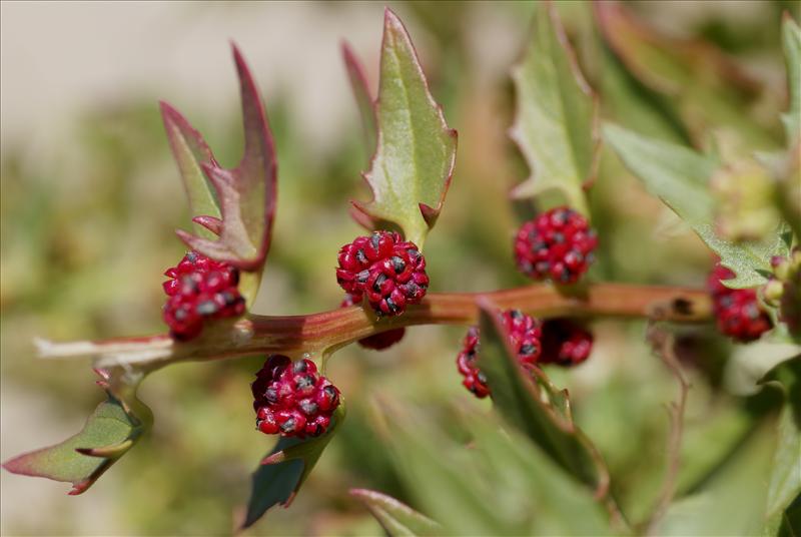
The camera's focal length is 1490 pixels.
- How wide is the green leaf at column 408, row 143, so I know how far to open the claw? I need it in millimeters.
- 9 mm
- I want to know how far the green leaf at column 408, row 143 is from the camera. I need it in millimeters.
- 165 mm
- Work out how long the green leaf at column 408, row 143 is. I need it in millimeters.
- 25 mm
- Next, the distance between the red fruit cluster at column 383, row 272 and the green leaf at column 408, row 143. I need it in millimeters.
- 17 mm
